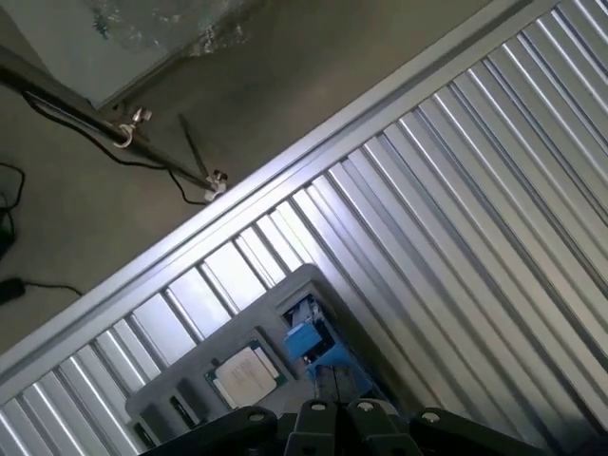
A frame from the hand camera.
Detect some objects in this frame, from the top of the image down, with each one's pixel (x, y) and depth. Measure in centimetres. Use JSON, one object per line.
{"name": "clear plastic bag", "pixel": [193, 27], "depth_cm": 107.0}
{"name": "metal clamp", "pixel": [142, 115], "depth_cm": 42.7}
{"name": "metal clamp", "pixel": [218, 180], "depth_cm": 85.8}
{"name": "blue plastic part", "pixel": [304, 336], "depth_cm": 17.1}

